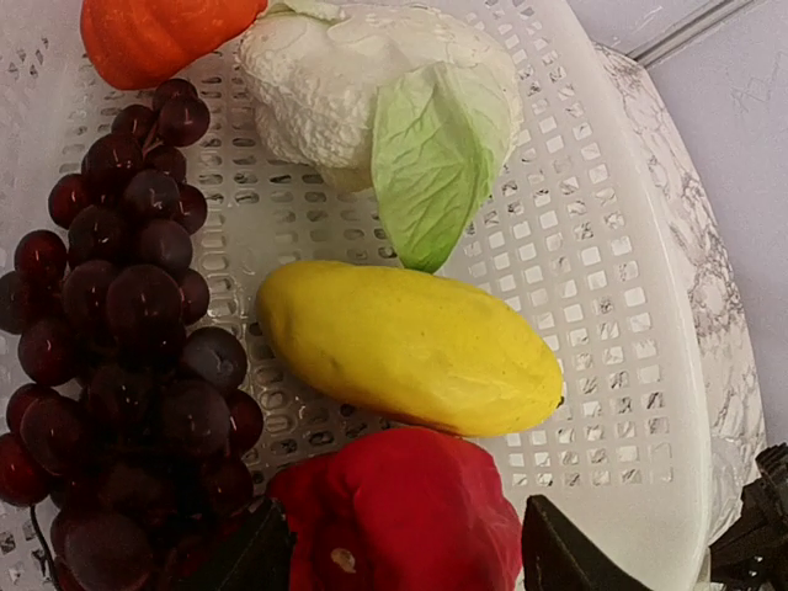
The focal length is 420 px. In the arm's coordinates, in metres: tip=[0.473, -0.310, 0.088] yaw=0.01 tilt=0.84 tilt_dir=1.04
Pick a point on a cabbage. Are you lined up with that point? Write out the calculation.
Cabbage: at (371, 86)
Spot straight below the gripper: (405, 519)
Gap right in the image ≈ -0.012 m
Gap up in the image ≈ 0.121 m
Image right, in the arm's axes = (cos(yaw), sin(yaw)) = (cos(0.01), sin(0.01)) = (1.000, 0.010)
Image up, in the arm's axes = (-sin(yaw), cos(yaw)) = (-0.010, 1.000)
Move = gap right * image right + gap up * image up = -0.012 * (1.000, 0.010) + 0.121 * (-0.010, 1.000) = (-0.013, 0.121) m
New position = tip + move = (0.473, -0.310) + (-0.013, 0.121) = (0.460, -0.189) m
Distance to move = sqrt((-0.013)^2 + 0.121^2) = 0.122 m
Lined up (within 0.02 m)? 0.122 >= 0.02, so no
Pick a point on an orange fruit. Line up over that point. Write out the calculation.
Orange fruit: at (161, 30)
Spot straight below the gripper: (405, 519)
Gap right in the image ≈ -0.084 m
Gap up in the image ≈ 0.147 m
Image right, in the arm's axes = (cos(yaw), sin(yaw)) = (cos(0.01), sin(0.01)) = (1.000, 0.010)
Image up, in the arm's axes = (-sin(yaw), cos(yaw)) = (-0.010, 1.000)
Move = gap right * image right + gap up * image up = -0.084 * (1.000, 0.010) + 0.147 * (-0.010, 1.000) = (-0.085, 0.146) m
New position = tip + move = (0.473, -0.310) + (-0.085, 0.146) = (0.388, -0.164) m
Distance to move = sqrt((-0.085)^2 + 0.146^2) = 0.169 m
Lined up before moving (within 0.02 m)? 0.169 >= 0.02, so no
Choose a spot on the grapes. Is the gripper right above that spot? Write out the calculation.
Grapes: at (124, 309)
Spot straight below the gripper: (405, 519)
Gap right in the image ≈ -0.070 m
Gap up in the image ≈ 0.050 m
Image right, in the arm's axes = (cos(yaw), sin(yaw)) = (cos(0.01), sin(0.01)) = (1.000, 0.010)
Image up, in the arm's axes = (-sin(yaw), cos(yaw)) = (-0.010, 1.000)
Move = gap right * image right + gap up * image up = -0.070 * (1.000, 0.010) + 0.050 * (-0.010, 1.000) = (-0.071, 0.049) m
New position = tip + move = (0.473, -0.310) + (-0.071, 0.049) = (0.402, -0.261) m
Distance to move = sqrt((-0.071)^2 + 0.049^2) = 0.086 m
Lined up (within 0.02 m)? 0.086 >= 0.02, so no
